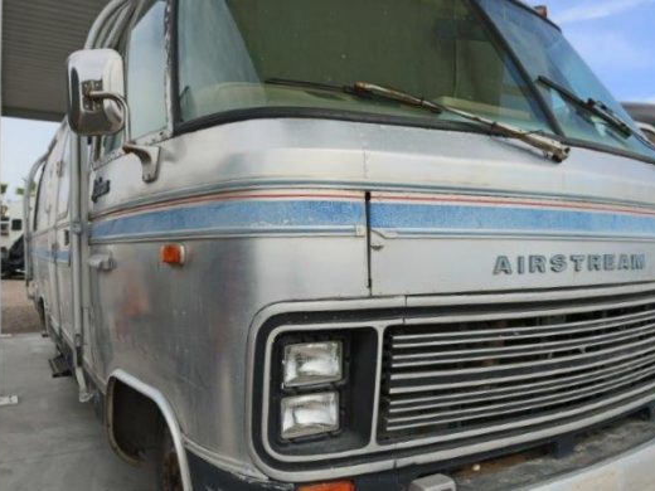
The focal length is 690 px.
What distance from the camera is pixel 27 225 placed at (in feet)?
29.8

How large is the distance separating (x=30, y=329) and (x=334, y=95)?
10.2m

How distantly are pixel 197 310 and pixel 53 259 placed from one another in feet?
12.3

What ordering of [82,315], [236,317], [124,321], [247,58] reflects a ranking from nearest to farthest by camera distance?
[236,317]
[247,58]
[124,321]
[82,315]

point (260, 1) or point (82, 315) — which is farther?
point (82, 315)

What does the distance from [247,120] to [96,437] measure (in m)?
3.28

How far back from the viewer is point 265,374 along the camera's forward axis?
2.03 m

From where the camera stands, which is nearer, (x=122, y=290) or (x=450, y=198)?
(x=450, y=198)

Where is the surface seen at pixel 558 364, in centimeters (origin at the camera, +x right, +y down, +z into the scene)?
(84, 43, 247)

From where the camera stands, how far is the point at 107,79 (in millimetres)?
2654

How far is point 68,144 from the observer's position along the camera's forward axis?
4.71m

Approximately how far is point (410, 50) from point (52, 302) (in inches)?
174

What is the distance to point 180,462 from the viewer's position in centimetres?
235

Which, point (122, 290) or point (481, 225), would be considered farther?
point (122, 290)

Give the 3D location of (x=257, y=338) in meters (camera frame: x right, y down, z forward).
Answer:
(-0.20, 0.27, 2.02)

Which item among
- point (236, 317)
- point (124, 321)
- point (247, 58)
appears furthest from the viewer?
point (124, 321)

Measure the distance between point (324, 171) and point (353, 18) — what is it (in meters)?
1.04

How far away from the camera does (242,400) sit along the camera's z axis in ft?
6.75

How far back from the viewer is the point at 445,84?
285cm

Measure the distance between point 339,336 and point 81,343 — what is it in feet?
8.45

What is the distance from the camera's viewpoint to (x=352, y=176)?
6.87 ft

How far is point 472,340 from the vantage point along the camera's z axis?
222 cm

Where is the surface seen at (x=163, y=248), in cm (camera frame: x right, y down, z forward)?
(-58, 1, 251)
